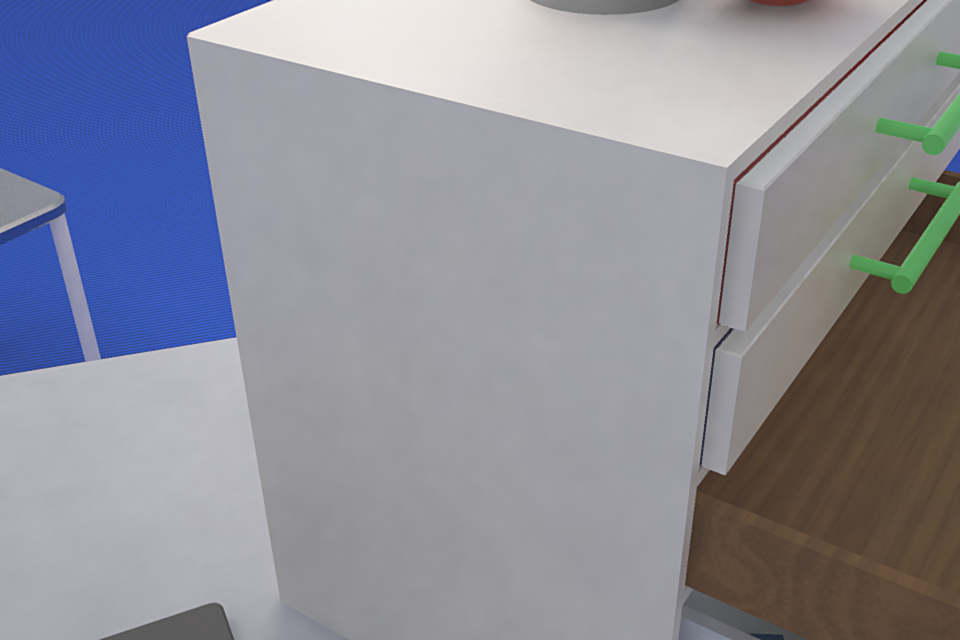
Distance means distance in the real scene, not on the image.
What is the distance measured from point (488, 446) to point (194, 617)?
30.4 cm

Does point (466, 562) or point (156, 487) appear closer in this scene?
point (466, 562)

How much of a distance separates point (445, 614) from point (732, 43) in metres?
0.372

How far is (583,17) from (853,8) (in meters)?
0.143

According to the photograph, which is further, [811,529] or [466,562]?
[466,562]

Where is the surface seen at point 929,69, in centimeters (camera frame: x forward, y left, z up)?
(63.2, -25.7, 14.3)

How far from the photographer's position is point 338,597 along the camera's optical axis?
73.9cm

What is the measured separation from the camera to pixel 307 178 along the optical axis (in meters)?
0.560

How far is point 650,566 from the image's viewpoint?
0.552m

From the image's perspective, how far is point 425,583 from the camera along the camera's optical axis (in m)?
0.673

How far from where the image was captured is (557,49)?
21.14 inches

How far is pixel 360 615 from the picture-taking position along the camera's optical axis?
2.408 feet

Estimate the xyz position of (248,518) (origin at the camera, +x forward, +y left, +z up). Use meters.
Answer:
(0.859, 0.180, -0.154)

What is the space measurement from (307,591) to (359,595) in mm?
54

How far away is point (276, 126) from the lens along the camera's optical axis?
1.821 feet

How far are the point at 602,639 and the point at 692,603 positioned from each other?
8.3 cm

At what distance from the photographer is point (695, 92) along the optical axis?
1.602 feet

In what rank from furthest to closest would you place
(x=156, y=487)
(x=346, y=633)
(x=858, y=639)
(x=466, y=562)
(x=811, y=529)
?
(x=156, y=487), (x=346, y=633), (x=466, y=562), (x=811, y=529), (x=858, y=639)

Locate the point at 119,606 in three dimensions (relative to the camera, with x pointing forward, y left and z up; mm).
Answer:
(786, 256, -204)

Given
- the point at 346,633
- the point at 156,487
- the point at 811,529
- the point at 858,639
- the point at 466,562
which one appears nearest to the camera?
the point at 858,639

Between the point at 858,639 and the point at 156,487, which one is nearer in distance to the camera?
the point at 858,639

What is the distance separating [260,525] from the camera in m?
0.852

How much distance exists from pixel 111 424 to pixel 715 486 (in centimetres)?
56.3
